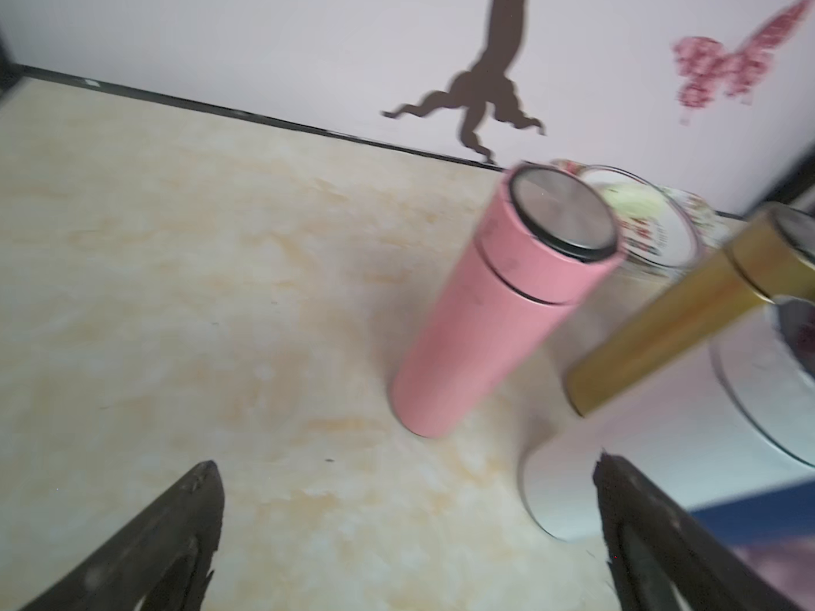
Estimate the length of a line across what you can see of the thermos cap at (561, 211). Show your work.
Actual size ≈ 5.4 cm
Edges: (512, 176), (616, 250)
Apparent size = sqrt((616 - 512)^2 + (250 - 176)^2) = 128 px
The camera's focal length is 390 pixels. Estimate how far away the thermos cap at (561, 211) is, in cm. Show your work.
Distance from the camera = focal length * actual size / apparent size = 390 * 5.4 / 128 = 16.5 cm
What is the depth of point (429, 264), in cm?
43.6
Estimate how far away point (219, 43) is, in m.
0.466
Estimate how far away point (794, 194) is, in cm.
70.0
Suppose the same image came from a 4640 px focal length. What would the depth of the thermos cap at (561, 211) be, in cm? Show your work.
Distance from the camera = focal length * actual size / apparent size = 4640 * 5.4 / 128 = 195.8 cm
